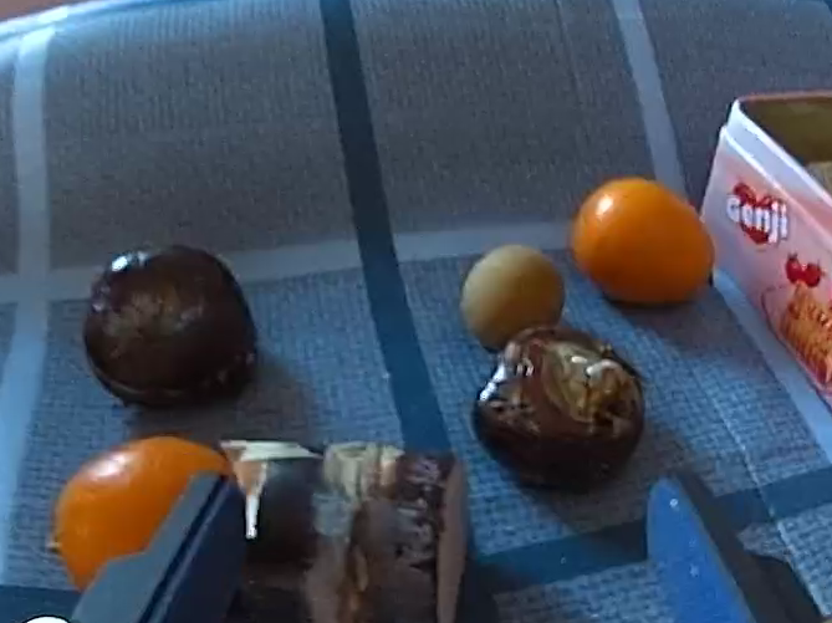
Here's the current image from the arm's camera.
From the camera's view, which of left or right makes the statement 'the dark round fruit located at (171, 335) lies to the ___ of the small yellow-brown fruit located at (510, 296)' untrue?
right

Viewing this photo on a small screen that starts at the top and scrolls down, which of the dark round fruit located at (171, 335) or the small orange fruit located at (641, 240) comes into view first?
the small orange fruit

Split the photo with one vertical cut so the dark round fruit located at (171, 335) and the small yellow-brown fruit located at (510, 296) land in different parts: is the small yellow-brown fruit located at (510, 296) in the right or left part?
right

In top-left-origin pixel coordinates, would checking whether the y of the dark round fruit located at (171, 335) is below the y of the small orange fruit located at (641, 240) numerically return true?
no

